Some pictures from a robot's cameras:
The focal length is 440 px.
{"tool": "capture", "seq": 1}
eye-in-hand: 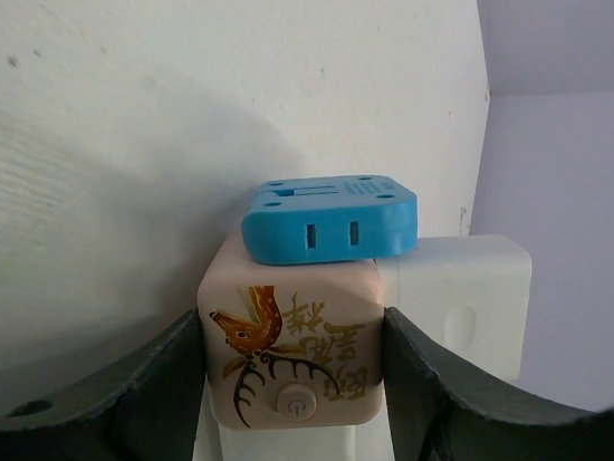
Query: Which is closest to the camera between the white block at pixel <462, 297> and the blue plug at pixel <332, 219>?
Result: The blue plug
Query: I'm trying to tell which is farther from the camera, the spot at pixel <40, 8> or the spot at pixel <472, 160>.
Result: The spot at pixel <472, 160>
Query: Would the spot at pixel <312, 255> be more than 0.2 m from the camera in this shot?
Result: No
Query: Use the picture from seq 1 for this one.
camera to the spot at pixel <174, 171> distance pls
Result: 0.152 m
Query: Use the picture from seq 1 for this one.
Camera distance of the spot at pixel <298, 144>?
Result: 0.222 m
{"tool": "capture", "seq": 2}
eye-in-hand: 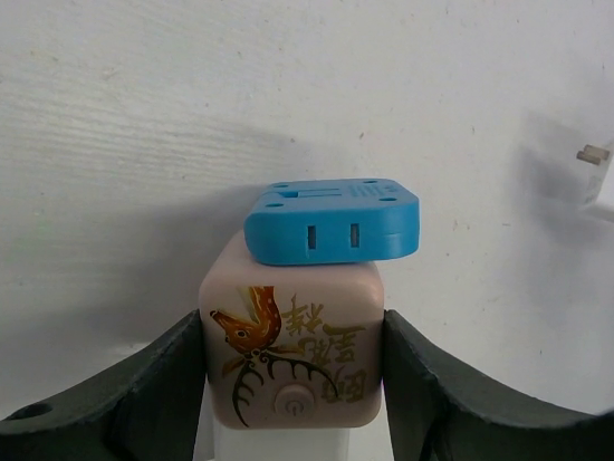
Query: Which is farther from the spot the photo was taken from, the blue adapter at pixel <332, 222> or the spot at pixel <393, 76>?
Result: The spot at pixel <393, 76>
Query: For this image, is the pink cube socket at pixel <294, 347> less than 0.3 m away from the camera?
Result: Yes
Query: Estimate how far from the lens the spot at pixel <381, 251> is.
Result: 0.130 m
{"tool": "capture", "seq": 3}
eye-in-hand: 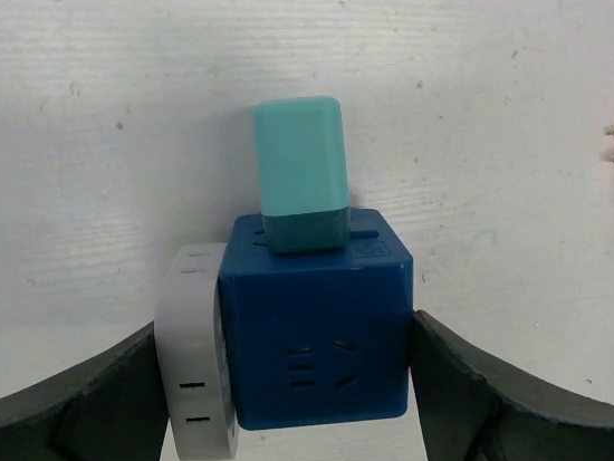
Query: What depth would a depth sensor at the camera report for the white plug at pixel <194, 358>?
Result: 0.120 m
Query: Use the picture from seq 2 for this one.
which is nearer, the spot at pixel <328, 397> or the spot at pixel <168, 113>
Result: The spot at pixel <328, 397>
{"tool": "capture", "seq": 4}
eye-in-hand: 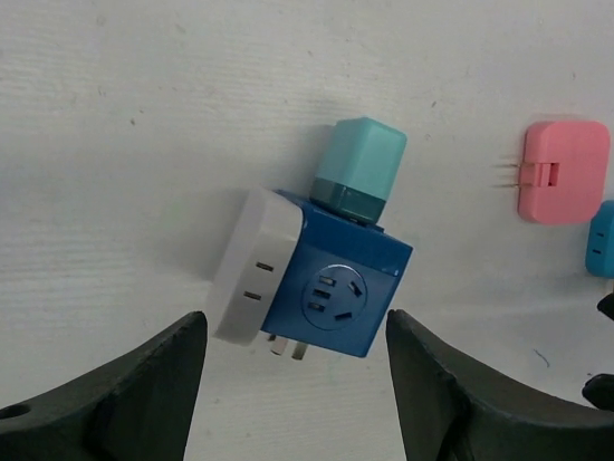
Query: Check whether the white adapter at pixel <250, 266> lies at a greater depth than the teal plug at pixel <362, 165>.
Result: No
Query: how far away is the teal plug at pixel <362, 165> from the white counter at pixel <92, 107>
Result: 0.128 m
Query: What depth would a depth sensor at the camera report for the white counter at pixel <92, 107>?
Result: 0.206 m
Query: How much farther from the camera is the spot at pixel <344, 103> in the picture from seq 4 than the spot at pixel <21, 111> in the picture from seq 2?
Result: 0.089 m
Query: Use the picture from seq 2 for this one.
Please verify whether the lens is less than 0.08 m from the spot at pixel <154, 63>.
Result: No
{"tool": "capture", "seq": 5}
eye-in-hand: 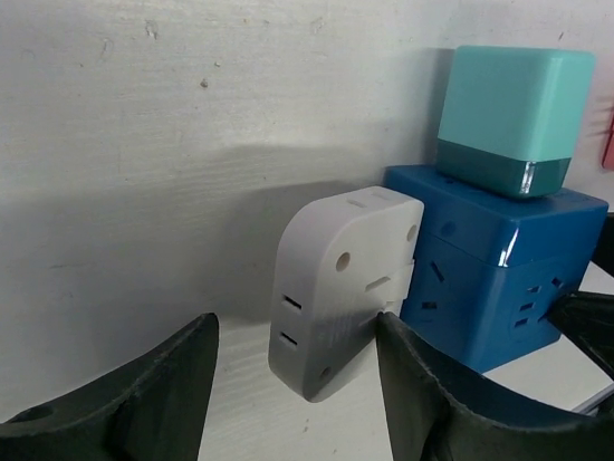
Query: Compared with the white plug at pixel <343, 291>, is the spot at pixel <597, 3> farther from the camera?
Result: Yes
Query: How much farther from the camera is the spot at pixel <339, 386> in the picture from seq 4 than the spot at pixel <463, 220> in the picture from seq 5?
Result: 0.137 m
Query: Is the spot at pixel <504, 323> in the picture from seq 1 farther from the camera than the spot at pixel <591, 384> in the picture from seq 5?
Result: No
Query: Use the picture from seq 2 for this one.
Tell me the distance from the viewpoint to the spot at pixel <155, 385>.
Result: 0.091 m
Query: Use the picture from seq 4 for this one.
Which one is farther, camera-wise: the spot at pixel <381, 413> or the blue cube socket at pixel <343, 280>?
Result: The spot at pixel <381, 413>
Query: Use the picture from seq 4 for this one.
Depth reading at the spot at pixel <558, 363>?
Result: 0.321 m
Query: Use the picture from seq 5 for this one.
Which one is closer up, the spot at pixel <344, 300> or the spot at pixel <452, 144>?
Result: The spot at pixel <344, 300>
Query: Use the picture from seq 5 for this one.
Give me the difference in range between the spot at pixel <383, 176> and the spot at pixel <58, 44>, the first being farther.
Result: 0.064 m
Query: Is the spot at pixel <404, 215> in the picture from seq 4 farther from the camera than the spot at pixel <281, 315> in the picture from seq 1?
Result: Yes
